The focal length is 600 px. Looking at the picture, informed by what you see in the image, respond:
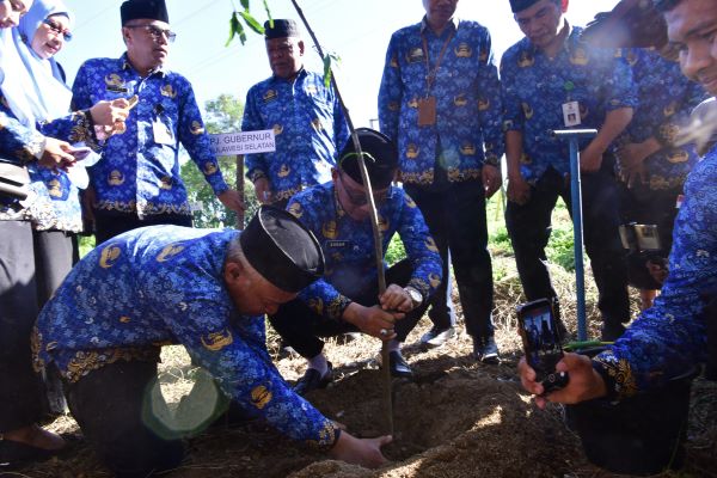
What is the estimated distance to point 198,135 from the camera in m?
3.62

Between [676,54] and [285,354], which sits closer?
[676,54]

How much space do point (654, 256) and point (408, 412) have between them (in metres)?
1.39

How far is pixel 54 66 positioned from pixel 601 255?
10.3ft

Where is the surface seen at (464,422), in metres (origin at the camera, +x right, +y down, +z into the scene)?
(0.44, 0.76, 2.47)

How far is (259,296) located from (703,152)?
78.3 inches

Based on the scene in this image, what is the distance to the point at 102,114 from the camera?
285 centimetres

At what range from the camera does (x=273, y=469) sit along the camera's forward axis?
7.57 feet

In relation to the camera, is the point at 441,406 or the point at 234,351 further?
the point at 441,406

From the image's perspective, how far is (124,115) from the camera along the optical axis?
2.88m

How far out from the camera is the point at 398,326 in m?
3.33

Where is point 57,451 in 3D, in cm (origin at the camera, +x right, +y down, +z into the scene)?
(-131, 93, 260)

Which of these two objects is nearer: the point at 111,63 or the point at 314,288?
the point at 314,288

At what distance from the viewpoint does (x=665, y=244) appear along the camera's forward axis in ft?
9.16

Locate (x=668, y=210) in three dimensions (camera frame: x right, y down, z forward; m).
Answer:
(1.76, -0.16, 3.38)

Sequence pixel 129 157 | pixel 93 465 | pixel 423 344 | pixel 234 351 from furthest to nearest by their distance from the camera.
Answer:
pixel 423 344 → pixel 129 157 → pixel 93 465 → pixel 234 351

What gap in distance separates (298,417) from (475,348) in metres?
1.74

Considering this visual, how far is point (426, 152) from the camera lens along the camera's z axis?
3629mm

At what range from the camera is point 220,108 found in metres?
25.2

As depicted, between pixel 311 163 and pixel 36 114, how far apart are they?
173cm

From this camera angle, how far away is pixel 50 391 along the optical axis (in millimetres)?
3068

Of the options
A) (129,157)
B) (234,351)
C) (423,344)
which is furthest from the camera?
(423,344)

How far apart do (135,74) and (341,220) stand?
4.84ft
